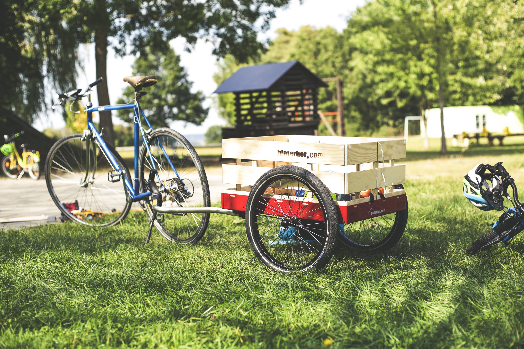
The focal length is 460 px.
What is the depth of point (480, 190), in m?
3.213
